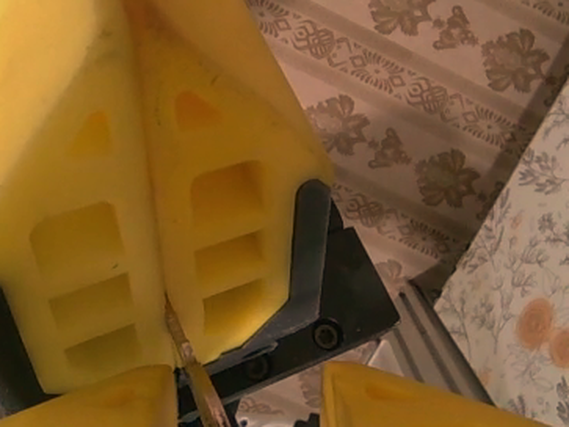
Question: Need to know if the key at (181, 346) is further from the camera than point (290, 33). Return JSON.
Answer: {"result": false}

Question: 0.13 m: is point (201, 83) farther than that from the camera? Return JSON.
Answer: {"result": false}

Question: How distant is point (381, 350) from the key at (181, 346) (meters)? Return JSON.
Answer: {"result_m": 0.642}

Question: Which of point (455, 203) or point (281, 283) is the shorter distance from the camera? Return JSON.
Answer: {"result": "point (281, 283)"}

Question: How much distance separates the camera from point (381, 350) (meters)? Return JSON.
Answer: {"result_m": 0.702}

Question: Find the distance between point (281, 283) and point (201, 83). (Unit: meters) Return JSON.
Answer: {"result_m": 0.041}

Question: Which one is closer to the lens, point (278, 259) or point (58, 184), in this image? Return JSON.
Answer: {"result": "point (58, 184)"}

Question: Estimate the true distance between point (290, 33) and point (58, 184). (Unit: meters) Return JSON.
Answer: {"result_m": 0.586}

